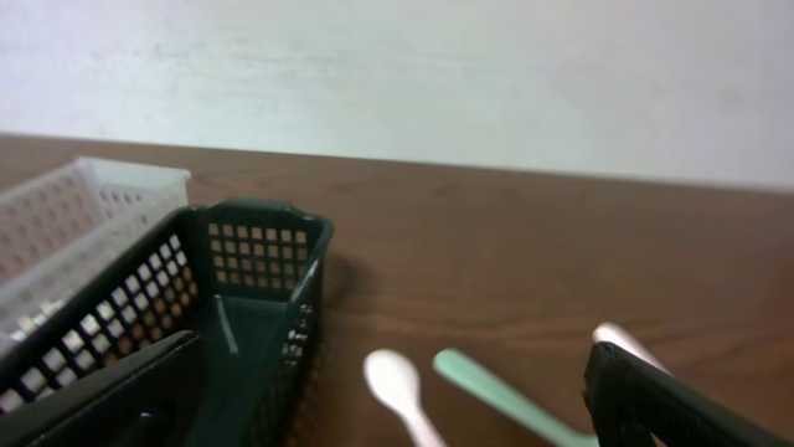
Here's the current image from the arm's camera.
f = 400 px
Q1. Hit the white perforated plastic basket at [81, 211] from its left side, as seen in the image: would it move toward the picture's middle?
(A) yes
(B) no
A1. A

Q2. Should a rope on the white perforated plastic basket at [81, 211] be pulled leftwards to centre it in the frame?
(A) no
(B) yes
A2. A

